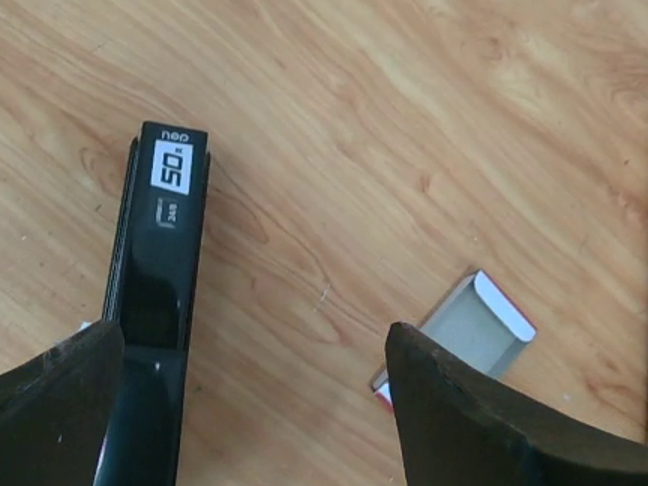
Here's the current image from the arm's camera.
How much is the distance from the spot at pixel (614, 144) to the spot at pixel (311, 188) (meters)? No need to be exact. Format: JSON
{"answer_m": 0.16}

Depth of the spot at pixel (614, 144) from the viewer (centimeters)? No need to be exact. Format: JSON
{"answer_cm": 30}

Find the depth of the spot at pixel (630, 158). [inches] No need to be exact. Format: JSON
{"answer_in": 12}

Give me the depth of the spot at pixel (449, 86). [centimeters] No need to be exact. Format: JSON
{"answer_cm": 28}

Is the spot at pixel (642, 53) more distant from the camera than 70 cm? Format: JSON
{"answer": false}

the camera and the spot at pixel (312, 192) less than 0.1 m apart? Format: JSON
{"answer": false}

